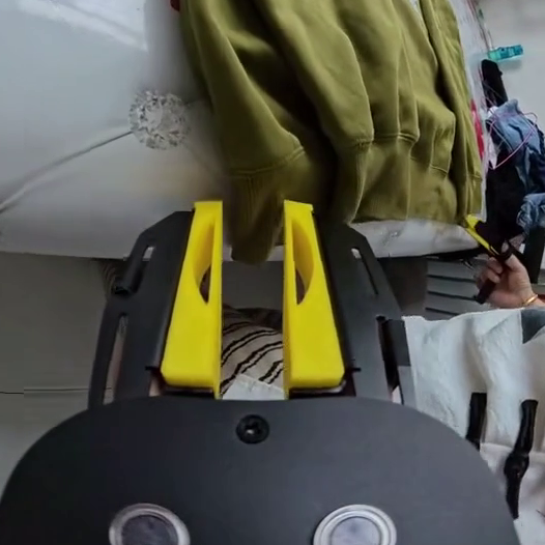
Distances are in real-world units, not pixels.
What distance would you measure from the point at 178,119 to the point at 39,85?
7.9 centimetres

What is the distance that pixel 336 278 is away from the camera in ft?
0.30

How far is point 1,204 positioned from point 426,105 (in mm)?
415

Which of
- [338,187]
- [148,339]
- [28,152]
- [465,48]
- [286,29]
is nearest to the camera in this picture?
[148,339]

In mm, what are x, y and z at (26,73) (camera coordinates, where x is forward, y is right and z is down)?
(84, -119, -87)

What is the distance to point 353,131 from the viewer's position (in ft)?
0.56

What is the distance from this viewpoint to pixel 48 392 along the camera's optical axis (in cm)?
79.4

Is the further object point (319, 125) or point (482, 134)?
point (482, 134)

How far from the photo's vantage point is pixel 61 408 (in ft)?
2.73

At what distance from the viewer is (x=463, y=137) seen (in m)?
0.40

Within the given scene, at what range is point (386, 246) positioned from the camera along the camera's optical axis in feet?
1.14

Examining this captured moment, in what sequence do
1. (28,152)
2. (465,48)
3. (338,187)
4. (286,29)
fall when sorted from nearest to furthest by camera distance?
1. (28,152)
2. (286,29)
3. (338,187)
4. (465,48)

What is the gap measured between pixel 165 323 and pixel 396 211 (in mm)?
231

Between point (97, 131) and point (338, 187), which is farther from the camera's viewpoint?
point (338, 187)

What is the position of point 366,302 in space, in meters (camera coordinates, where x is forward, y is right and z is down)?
(0.085, 0.028, 0.009)

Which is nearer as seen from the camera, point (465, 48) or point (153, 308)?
point (153, 308)

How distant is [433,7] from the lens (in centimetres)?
37.0

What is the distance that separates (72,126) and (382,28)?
257 millimetres

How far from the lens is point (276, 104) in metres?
0.16

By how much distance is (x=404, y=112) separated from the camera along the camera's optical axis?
0.698 ft

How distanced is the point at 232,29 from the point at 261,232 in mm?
130

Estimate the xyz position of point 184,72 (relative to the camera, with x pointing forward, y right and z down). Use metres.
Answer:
(0.136, -0.051, -0.114)

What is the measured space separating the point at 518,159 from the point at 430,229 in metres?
0.89
